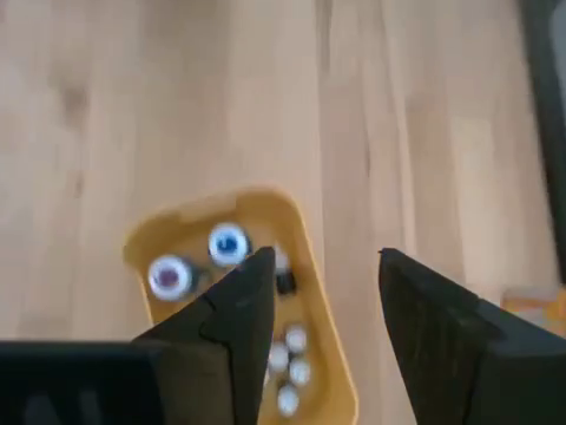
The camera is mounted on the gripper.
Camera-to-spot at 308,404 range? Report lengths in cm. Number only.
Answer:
33.2
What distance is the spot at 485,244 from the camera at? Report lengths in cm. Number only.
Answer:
37.4
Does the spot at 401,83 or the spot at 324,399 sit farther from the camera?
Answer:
spot at 401,83
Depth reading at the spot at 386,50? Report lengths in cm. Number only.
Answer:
41.3
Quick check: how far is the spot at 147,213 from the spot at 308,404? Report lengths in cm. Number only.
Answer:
23.0
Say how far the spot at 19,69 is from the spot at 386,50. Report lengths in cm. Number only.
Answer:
38.7
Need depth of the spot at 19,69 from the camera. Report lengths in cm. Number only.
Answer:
39.8
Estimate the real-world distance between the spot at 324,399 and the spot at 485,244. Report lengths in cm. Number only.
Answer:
21.5
